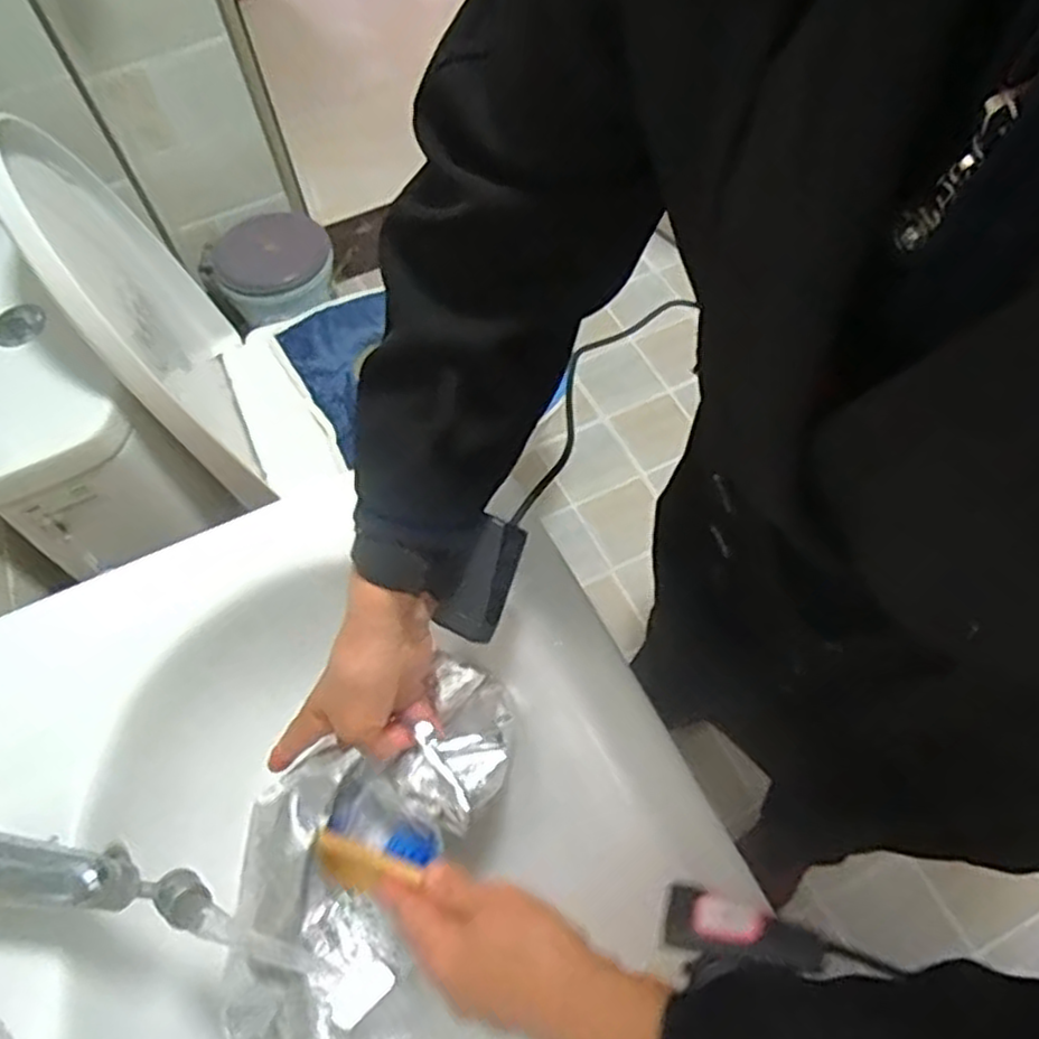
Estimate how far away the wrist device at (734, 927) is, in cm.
36.0
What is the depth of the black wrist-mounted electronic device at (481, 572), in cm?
45.9
